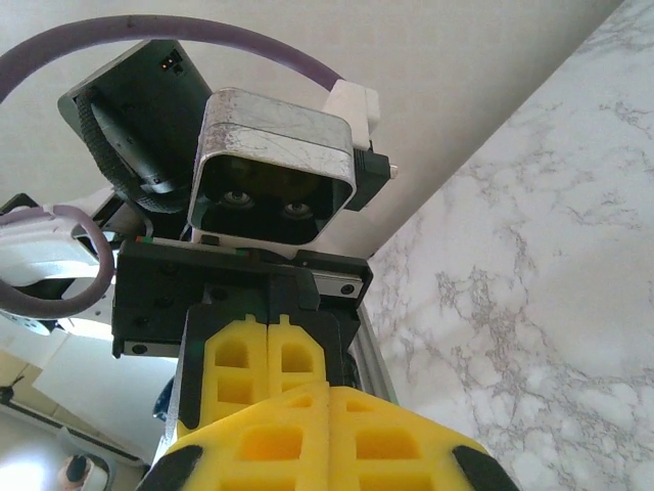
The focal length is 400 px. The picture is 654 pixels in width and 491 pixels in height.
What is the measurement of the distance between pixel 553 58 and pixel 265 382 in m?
0.72

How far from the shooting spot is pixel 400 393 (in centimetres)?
42.5

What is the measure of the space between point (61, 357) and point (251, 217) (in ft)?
6.73

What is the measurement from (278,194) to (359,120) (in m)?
0.04

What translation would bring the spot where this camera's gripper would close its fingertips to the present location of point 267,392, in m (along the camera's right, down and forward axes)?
(-0.019, 0.008, 0.029)

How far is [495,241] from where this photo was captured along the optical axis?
45.1 centimetres

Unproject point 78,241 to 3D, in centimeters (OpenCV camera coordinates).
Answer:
(-17.3, -0.5, 27.8)

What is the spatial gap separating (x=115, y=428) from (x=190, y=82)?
2262 mm

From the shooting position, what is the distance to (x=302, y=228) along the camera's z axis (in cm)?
12.9

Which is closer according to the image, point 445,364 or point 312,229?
point 312,229

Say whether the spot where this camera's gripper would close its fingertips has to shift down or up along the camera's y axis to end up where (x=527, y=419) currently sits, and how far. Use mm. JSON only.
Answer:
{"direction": "down", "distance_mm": 94}

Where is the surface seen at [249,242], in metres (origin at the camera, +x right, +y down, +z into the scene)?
(-0.029, -0.002, 0.151)

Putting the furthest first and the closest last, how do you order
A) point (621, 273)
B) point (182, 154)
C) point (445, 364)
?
point (445, 364)
point (621, 273)
point (182, 154)

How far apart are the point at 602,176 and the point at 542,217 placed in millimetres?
65

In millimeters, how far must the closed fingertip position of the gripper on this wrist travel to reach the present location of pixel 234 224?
63

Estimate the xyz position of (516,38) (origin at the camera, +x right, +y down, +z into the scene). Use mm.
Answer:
(293, -325, 615)

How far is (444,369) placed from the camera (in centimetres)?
39.8

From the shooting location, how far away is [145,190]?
0.21 metres

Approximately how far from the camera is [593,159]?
0.41 m

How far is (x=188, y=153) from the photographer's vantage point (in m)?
0.20

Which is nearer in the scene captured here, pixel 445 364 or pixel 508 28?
pixel 445 364

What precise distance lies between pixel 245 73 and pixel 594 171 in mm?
466

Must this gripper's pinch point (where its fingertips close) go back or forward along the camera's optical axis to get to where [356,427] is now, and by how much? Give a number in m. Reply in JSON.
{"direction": "back", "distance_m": 0.023}

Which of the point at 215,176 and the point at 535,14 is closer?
the point at 215,176

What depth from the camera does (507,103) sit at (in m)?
0.65

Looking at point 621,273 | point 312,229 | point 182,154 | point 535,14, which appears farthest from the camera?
point 535,14

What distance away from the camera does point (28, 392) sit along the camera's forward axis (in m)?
2.68
